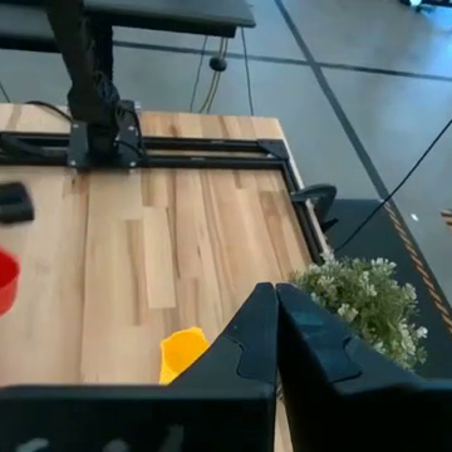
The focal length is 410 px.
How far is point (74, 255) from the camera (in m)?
0.65
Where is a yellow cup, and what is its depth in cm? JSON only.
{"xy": [185, 345], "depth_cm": 56.7}
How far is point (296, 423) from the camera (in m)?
0.08
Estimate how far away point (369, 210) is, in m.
2.17
